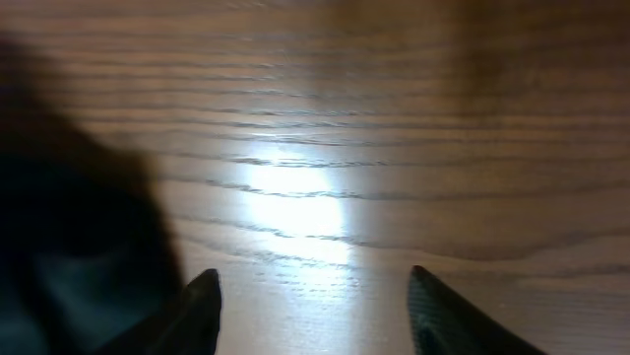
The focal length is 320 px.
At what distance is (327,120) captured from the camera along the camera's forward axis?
0.137 metres

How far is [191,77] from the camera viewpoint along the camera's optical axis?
136 mm

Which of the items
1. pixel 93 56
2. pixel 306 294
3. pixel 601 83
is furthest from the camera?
pixel 306 294

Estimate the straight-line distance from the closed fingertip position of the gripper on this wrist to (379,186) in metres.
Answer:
0.070

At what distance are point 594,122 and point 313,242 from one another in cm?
13.1

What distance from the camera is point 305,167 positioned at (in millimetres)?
149

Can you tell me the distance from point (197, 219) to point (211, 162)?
0.038 m

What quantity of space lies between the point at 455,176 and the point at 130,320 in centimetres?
17.8

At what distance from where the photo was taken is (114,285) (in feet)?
0.522

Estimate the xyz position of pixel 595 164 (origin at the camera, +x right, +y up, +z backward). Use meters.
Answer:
(0.116, 0.005, -0.130)

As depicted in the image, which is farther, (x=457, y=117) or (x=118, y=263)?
(x=118, y=263)

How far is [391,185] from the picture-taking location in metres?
0.148

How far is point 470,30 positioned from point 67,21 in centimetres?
16.0

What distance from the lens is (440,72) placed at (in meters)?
0.122

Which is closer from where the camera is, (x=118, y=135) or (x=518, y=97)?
(x=518, y=97)

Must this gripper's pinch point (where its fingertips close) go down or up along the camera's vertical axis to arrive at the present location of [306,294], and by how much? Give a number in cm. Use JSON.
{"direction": "down", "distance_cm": 3.6}

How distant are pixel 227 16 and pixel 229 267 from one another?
0.134 metres

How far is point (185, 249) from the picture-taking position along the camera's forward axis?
18.6 cm

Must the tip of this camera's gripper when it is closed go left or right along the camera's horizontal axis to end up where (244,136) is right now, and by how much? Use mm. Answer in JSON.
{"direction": "left", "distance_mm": 31}

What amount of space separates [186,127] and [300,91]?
0.057m

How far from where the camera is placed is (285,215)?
0.540ft

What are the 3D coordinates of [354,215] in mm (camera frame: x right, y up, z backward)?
(21, -20, -159)

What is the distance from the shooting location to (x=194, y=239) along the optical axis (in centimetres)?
18.2

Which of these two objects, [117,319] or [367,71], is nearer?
[367,71]

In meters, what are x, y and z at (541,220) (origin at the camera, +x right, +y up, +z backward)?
(0.106, -0.020, -0.146)

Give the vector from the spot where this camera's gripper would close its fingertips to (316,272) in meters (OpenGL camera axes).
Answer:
(0.003, -0.020, -0.086)

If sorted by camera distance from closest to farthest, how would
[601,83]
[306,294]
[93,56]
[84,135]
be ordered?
[601,83]
[93,56]
[84,135]
[306,294]
